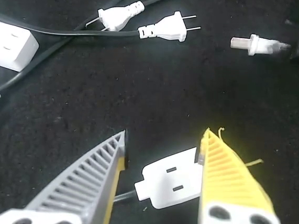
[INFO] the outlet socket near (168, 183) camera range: 14.8 centimetres
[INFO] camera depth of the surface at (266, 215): 7.2 centimetres
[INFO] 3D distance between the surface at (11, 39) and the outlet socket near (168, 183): 15.1 centimetres
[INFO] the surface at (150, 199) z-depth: 15.9 centimetres
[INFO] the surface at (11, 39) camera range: 17.4 centimetres
